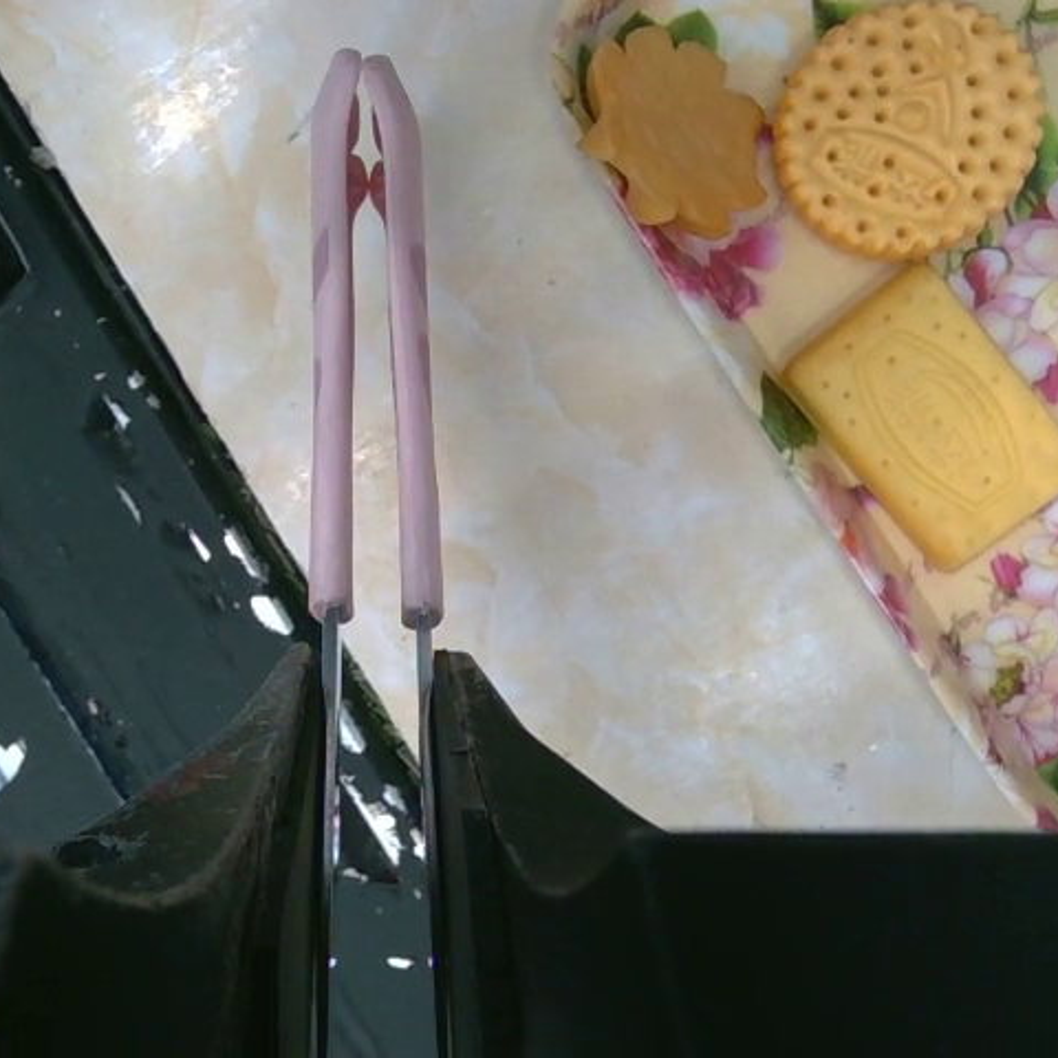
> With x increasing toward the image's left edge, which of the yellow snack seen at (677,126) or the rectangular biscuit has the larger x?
The yellow snack.
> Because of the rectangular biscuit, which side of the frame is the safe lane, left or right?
Left.
